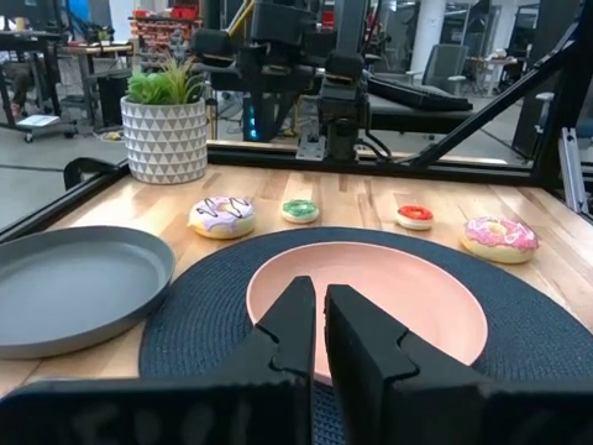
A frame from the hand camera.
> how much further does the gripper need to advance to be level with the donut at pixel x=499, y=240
Measured along the approach axis, the fingertips are short of the donut at pixel x=499, y=240 by 35.0 centimeters.
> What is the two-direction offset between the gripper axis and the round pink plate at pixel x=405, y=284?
In the gripper's own frame, pointing the fingers straight at the round pink plate at pixel x=405, y=284 calls for a shift of 10.6 centimeters to the right and 13.5 centimeters down.
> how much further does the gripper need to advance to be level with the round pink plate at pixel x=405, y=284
Measured along the approach axis, the fingertips are short of the round pink plate by 25.8 centimeters.
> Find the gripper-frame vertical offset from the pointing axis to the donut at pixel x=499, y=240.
In the tool frame, the vertical correction needed to align with the donut at pixel x=499, y=240 is 12.4 centimeters down.
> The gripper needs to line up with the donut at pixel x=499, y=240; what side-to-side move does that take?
The sideways correction needed to align the end effector with the donut at pixel x=499, y=240 is 24.4 centimeters to the right.
